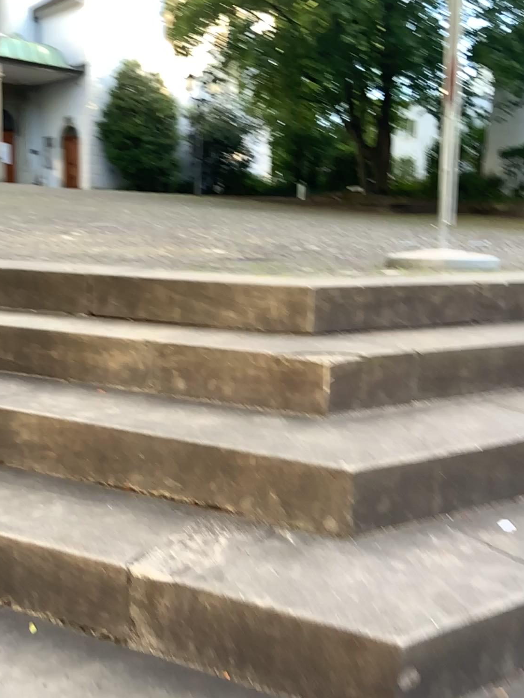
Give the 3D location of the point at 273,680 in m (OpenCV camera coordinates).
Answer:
(0.02, 0.54, 1.23)

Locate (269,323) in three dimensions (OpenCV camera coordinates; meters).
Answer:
(0.02, -0.08, 2.27)

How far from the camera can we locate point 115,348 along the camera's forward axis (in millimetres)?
2162

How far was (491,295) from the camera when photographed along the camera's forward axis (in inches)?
106

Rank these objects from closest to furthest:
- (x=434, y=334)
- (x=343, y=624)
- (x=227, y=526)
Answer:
(x=343, y=624) → (x=227, y=526) → (x=434, y=334)

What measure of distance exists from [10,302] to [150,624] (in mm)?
1503

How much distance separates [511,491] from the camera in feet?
5.59

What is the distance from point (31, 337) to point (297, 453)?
1074mm

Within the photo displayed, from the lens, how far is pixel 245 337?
214cm

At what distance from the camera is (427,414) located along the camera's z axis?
182 centimetres

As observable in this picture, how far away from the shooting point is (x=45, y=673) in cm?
126

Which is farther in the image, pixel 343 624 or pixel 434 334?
pixel 434 334

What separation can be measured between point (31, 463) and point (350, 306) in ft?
3.54

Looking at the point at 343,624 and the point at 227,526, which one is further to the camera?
the point at 227,526

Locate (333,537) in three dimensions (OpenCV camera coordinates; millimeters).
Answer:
(142, 378, 1508)

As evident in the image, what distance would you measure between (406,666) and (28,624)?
28.4 inches

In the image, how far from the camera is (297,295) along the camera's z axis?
2315 mm

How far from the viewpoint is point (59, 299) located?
2531 millimetres

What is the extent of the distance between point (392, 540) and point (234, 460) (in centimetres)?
38

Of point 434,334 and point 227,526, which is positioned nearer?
point 227,526

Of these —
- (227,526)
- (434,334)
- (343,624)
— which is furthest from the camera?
(434,334)

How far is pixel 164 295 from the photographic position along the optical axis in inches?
95.4

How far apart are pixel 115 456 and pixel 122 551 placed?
363 mm
